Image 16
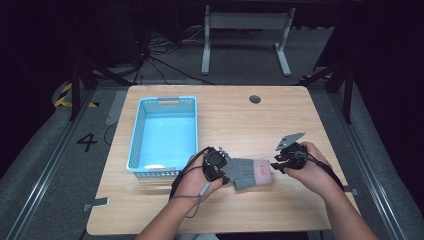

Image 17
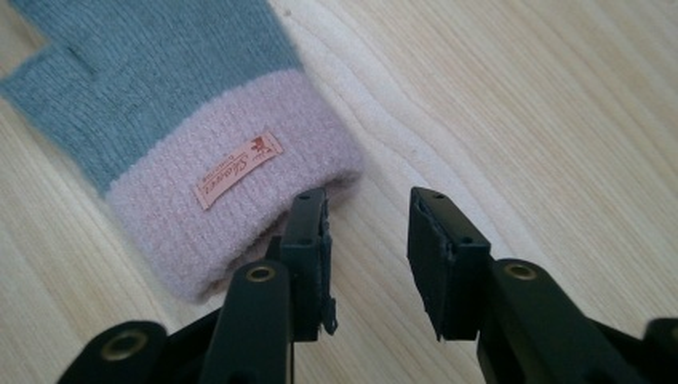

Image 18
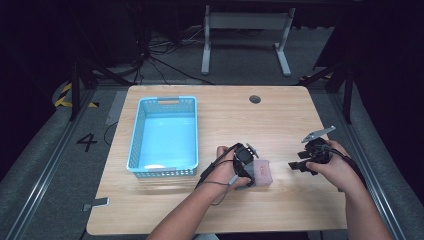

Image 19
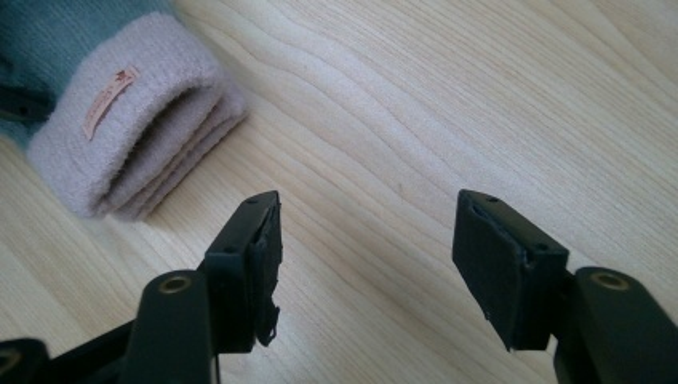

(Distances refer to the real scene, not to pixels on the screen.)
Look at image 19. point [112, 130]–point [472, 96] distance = 15.3 centimeters
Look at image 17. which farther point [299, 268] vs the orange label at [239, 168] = the orange label at [239, 168]
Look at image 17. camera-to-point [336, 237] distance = 15.1 centimeters
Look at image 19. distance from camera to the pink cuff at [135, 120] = 12.4 centimeters
